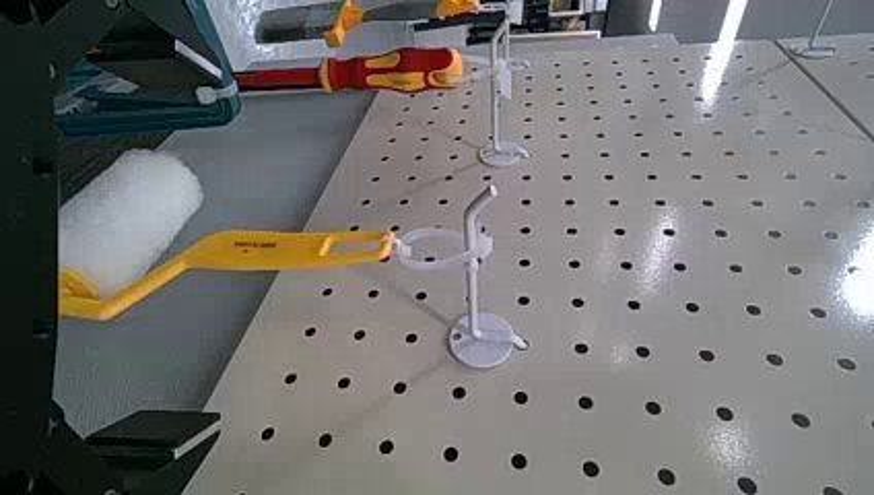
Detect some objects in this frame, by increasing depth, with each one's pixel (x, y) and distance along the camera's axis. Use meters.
1. yellow paint roller: [112, 232], 0.191 m
2. white metal hook: [479, 339], 0.227 m
3. orange gray hand tool: [407, 69], 0.298 m
4. white metal hook: [497, 153], 0.350 m
5. white metal hook: [811, 50], 0.418 m

